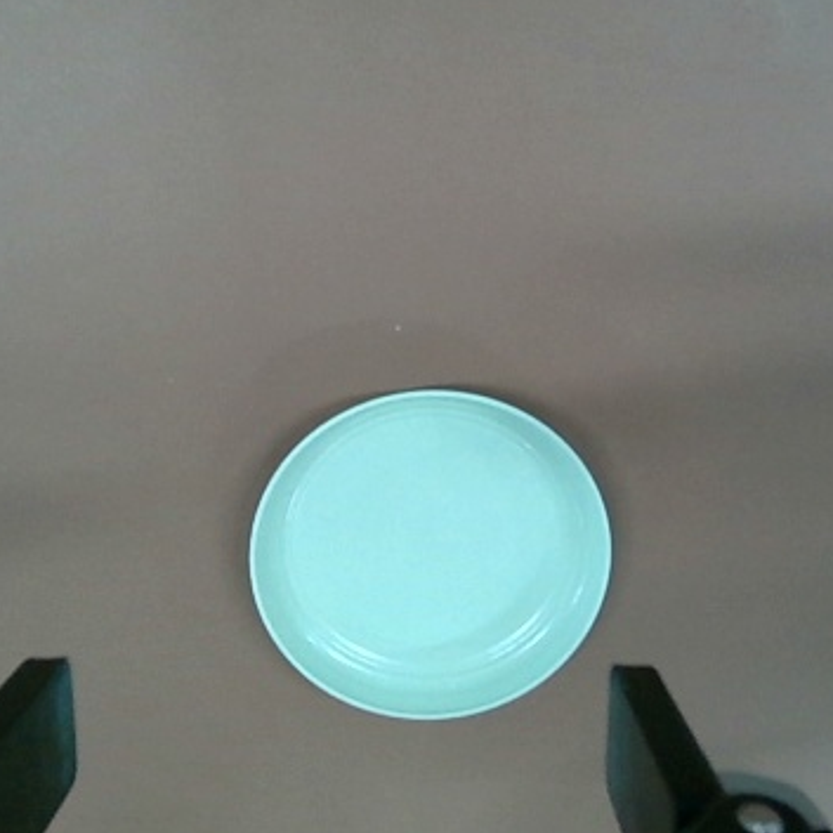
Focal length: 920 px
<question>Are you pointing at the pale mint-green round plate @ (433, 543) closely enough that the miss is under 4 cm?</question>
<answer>nope</answer>
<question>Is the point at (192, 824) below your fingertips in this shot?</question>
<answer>yep</answer>
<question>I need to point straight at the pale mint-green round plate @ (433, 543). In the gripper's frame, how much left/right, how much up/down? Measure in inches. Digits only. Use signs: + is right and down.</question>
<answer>(1.1, 3.5)</answer>
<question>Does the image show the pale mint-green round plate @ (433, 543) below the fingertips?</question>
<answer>nope</answer>
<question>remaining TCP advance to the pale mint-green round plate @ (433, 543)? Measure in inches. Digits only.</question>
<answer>13.7</answer>
